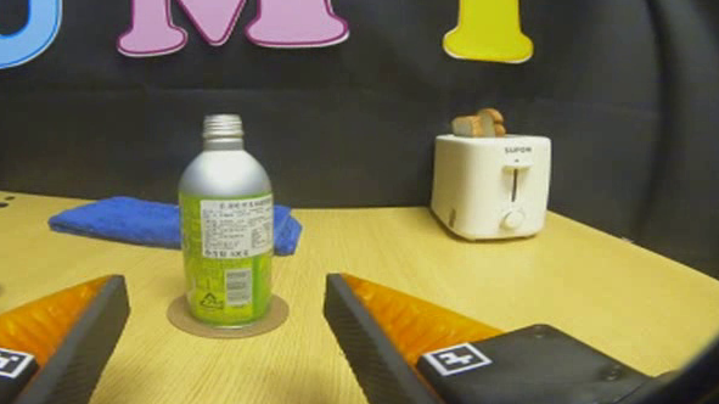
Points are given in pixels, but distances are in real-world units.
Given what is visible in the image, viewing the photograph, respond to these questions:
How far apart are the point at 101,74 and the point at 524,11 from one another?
2.418 ft

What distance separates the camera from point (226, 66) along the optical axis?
0.528m

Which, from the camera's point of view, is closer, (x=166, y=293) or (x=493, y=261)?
(x=166, y=293)

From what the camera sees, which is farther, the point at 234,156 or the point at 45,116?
the point at 45,116

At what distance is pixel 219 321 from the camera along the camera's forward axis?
0.930ft

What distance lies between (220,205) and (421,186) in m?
0.472

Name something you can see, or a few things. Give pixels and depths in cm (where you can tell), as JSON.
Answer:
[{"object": "desk", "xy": [588, 278]}, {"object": "water bottle", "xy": [225, 229]}, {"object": "coaster", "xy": [179, 323], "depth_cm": 28.2}]

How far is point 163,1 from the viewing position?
0.463 metres

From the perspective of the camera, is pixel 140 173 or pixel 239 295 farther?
pixel 140 173

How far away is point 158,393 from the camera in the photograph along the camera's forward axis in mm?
194

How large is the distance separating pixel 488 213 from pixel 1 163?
2.859 feet

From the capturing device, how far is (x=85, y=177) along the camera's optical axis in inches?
22.42

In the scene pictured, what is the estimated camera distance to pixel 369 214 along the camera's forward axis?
0.646 metres

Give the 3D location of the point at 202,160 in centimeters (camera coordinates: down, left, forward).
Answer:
(-3.2, 10.9, 25.1)

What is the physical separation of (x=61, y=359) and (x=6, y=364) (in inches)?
0.66

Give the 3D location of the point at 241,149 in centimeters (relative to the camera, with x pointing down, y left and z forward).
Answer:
(-4.3, 8.4, 26.4)

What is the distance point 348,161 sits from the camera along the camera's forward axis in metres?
0.631

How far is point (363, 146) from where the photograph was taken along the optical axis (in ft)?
2.044
